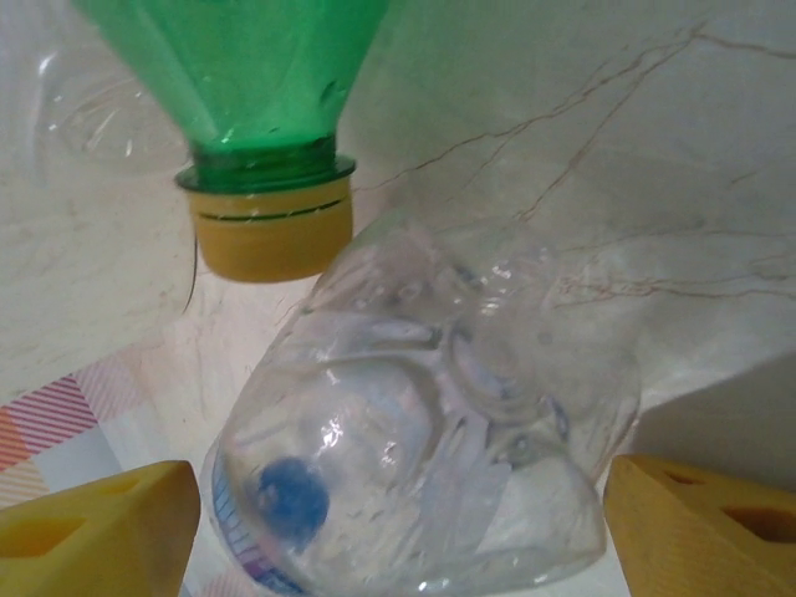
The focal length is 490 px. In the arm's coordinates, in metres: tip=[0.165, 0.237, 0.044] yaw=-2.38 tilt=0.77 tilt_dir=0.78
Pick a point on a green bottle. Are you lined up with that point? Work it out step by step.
Green bottle: pixel (250, 75)
Going straight down, the gripper lands at: (400, 484)
Offset right in the image ≈ -0.023 m
Offset up in the image ≈ 0.070 m
Image right, in the arm's axes = (cos(yaw), sin(yaw)) = (cos(-2.38), sin(-2.38)) = (-0.724, -0.690)
Image up, in the arm's axes = (-sin(yaw), cos(yaw)) = (0.690, -0.724)
Move = offset right × image right + offset up × image up = -0.023 × (-0.724, -0.690) + 0.070 × (0.690, -0.724) = (0.065, -0.035) m
Target = tip + move = (0.165, 0.237) + (0.065, -0.035) = (0.230, 0.202) m
Distance to move = √(0.065² + (-0.035)²) = 0.074 m
Lined up (within 0.02 m)? 0.074 ≥ 0.02, so no
